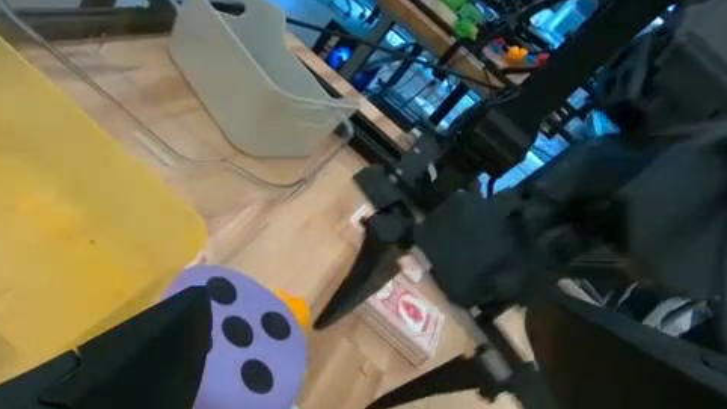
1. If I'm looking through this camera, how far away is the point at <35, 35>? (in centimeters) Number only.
40.4
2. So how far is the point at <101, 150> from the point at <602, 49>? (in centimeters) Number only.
47.3
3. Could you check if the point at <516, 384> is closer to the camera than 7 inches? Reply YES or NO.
NO.
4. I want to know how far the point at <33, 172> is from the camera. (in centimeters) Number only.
30.7
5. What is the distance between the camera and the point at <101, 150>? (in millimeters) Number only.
282
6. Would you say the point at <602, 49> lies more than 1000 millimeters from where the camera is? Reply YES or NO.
NO.
